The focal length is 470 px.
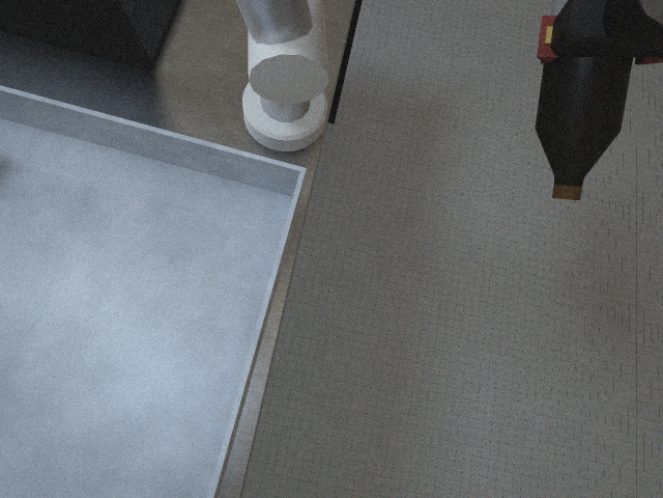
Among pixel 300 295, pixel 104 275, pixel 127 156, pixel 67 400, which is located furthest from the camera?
pixel 300 295

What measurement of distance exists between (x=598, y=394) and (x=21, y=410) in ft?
4.02

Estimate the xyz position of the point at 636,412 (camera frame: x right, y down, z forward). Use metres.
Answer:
(0.762, 0.408, 1.180)

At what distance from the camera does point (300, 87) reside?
0.47 metres

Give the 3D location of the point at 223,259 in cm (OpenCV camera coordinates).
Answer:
(-12.2, 1.2, 53.1)

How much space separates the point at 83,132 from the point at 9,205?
0.11 m

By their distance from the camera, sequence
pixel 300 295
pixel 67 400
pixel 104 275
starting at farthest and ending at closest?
1. pixel 300 295
2. pixel 104 275
3. pixel 67 400

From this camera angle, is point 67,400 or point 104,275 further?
point 104,275

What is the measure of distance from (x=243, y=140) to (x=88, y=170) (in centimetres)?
18.0

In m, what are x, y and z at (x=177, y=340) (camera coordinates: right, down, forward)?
(-0.163, 0.097, 0.501)

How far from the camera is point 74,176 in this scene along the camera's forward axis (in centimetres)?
53.7

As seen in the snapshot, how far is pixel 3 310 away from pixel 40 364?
70 mm

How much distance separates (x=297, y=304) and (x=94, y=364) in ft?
2.27

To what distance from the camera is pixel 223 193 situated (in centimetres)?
55.3

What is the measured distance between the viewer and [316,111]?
22.11 inches

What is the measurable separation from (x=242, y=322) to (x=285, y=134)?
8.63 inches

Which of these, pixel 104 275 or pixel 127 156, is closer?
pixel 104 275

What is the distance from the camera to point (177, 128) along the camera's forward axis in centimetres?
57.3

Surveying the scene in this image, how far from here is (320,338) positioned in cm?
114.0

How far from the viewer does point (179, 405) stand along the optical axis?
48.3 centimetres

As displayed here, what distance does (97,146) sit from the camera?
21.69 inches

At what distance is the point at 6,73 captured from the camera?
1.860 feet

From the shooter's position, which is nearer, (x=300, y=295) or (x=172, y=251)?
(x=172, y=251)
